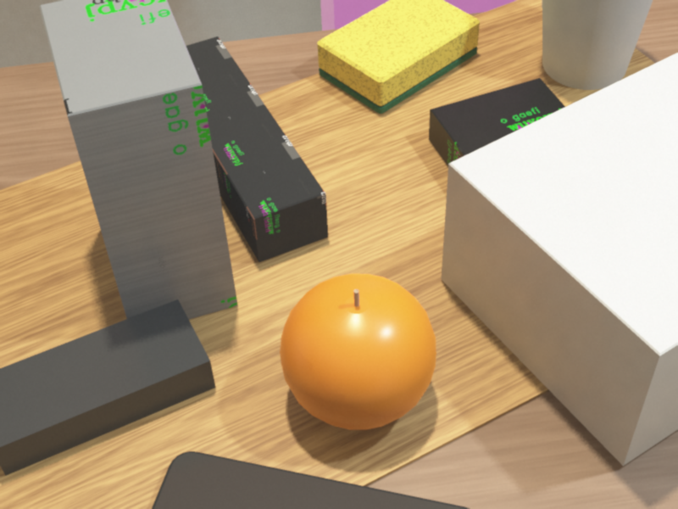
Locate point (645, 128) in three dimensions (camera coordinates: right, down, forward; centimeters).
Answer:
(16.3, -6.7, 53.7)

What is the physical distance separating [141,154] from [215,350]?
0.429 feet

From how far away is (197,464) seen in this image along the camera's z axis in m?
0.504

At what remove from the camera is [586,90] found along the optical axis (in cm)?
70.7

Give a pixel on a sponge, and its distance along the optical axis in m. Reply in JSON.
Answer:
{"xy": [397, 50], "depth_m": 0.695}

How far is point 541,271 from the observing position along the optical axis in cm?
49.1

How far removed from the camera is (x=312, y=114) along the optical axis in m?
0.698

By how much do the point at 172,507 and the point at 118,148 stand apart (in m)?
0.174

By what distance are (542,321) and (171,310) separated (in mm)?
198

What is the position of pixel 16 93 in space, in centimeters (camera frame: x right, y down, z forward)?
(-23.2, -11.6, 72.8)

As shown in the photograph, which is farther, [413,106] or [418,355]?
[413,106]

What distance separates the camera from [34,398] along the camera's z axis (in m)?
0.515

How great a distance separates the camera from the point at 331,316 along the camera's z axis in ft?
1.588

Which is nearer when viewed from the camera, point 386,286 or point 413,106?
point 386,286

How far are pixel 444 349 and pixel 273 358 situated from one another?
94mm

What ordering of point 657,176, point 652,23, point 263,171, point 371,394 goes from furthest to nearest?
point 652,23, point 263,171, point 657,176, point 371,394

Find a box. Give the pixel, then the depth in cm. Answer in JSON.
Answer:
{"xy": [144, 151], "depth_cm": 48.2}

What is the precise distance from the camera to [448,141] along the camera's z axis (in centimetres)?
64.2

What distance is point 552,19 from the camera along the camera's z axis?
680 millimetres
